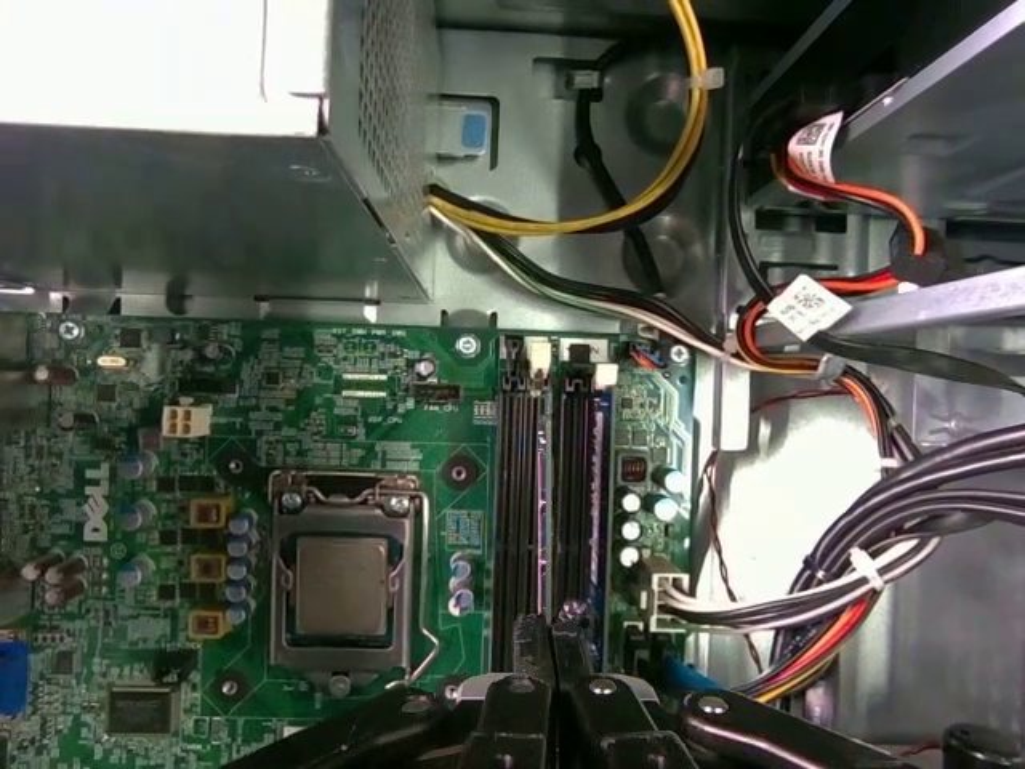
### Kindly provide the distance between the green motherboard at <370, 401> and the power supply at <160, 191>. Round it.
12 centimetres

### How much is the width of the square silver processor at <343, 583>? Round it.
3 centimetres

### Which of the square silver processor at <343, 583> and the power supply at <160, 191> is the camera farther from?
the square silver processor

